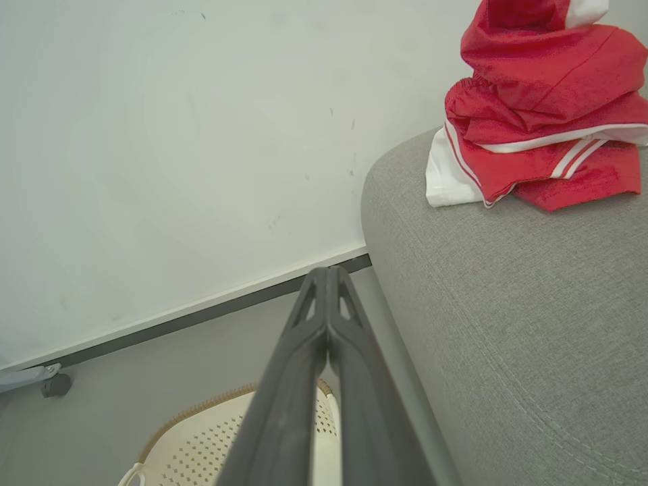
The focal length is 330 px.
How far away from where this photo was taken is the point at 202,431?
50.0cm

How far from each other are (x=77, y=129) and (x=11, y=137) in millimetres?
128

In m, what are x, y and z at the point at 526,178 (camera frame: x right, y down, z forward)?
(0.169, -0.054, 0.266)

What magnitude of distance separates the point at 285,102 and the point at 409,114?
0.24 metres

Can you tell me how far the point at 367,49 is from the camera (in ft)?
1.94

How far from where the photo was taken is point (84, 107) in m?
0.61

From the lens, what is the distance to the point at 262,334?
0.77m

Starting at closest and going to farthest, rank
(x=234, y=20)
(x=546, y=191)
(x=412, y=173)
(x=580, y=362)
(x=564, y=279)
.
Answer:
1. (x=580, y=362)
2. (x=564, y=279)
3. (x=546, y=191)
4. (x=412, y=173)
5. (x=234, y=20)

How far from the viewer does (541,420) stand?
0.18 meters

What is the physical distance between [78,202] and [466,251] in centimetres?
75.3

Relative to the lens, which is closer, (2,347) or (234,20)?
(234,20)

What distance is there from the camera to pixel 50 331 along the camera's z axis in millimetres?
853

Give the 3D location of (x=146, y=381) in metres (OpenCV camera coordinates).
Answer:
(-0.425, 0.331, 0.773)

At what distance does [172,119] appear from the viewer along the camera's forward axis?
2.058ft

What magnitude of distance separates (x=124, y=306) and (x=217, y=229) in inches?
13.23

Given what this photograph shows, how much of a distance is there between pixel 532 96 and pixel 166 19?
1.868ft

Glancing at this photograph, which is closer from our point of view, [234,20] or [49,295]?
[234,20]

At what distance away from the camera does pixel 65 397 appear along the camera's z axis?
81.7cm

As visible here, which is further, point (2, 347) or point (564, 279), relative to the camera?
point (2, 347)

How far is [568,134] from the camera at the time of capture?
0.26 m

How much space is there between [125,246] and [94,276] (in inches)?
4.85

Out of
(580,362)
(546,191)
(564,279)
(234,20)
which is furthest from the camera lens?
(234,20)

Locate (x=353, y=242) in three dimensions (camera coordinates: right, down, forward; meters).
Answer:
(0.071, -0.002, 0.785)
